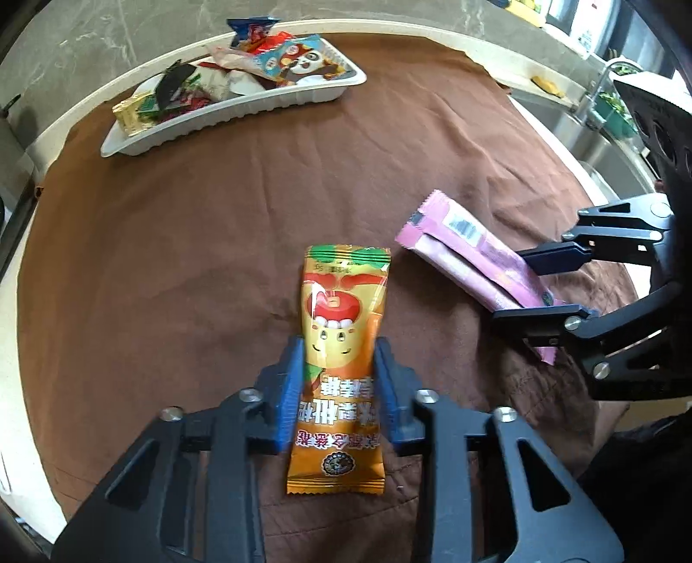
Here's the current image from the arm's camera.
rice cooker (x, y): not in this picture
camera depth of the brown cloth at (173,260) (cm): 14.2
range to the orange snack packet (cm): 12.1
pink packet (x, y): (467,247)
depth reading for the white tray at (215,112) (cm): 18.8
